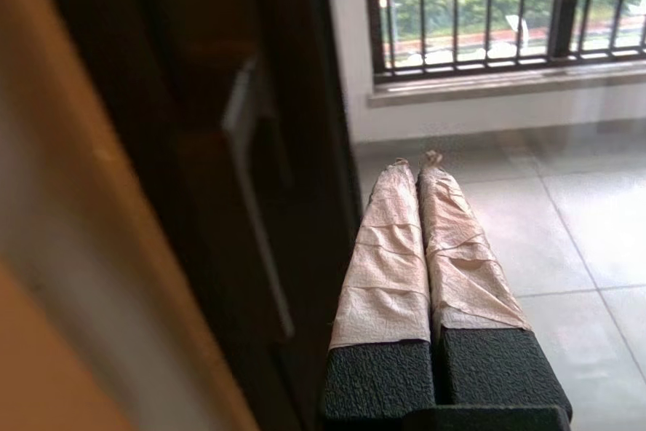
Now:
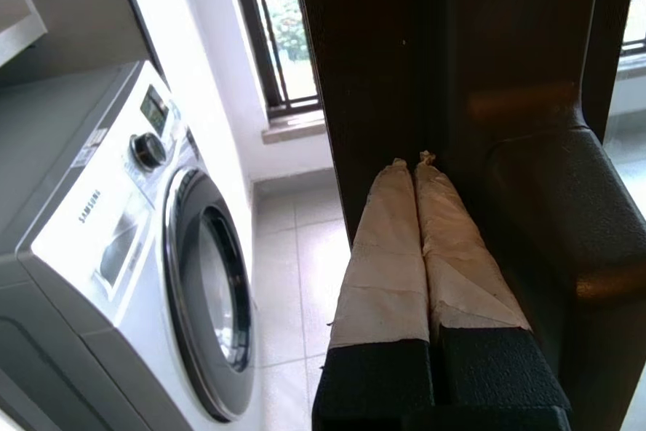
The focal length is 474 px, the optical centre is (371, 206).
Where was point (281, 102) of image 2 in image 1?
[386, 65]
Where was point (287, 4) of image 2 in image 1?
out of view
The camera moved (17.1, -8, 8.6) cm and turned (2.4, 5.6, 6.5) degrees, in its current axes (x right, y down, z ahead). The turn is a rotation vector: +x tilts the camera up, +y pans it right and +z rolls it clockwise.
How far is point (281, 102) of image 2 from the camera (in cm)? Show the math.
In image 1: (386, 65)
Lens distortion: small
With the camera's turn undone = (386, 65) rotated by (-2.4, -5.6, -6.5) degrees = (325, 88)
Disparity in x = 325 − 281 = 44 px
Pixels from centre = 325 − 371 = -46 px
Depth = (focal length × move right − pixels from centre × move ahead) ÷ disparity = (474 × 17.1 − (-46) × 8.6) ÷ 44 = (8105.4 − (-395.6)) ÷ 44 = 8501 ÷ 44 = 193.2 cm
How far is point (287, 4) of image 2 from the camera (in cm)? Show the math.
In image 1: out of view, so can't triangulate
Depth ≈ 174.9 cm
